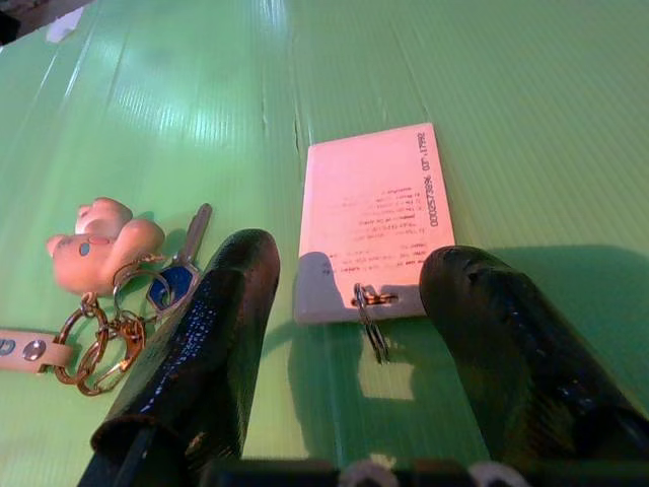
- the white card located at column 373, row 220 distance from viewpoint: 13.4 centimetres.
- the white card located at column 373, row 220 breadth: 5.0 centimetres.
